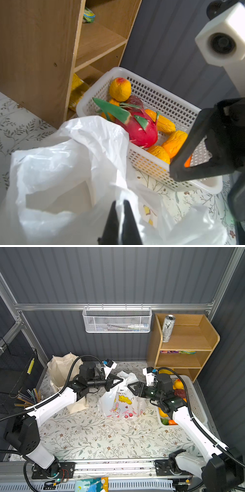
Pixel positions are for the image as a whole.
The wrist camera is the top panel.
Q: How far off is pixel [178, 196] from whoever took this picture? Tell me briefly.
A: The camera sees pixel [178, 196] at a depth of 42.2 cm.
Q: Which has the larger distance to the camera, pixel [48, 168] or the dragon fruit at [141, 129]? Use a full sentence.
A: Checking pixel [48, 168] against the dragon fruit at [141, 129], the farther from the camera turns out to be the dragon fruit at [141, 129].
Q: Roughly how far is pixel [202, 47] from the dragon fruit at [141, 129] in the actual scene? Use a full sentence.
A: The distance separating pixel [202, 47] and the dragon fruit at [141, 129] is roughly 27.6 cm.
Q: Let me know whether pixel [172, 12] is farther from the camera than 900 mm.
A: No.
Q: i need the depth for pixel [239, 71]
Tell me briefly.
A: The depth of pixel [239, 71] is 14.4 cm.
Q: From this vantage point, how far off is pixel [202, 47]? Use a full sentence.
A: From where the picture was taken, pixel [202, 47] is about 13.8 cm away.
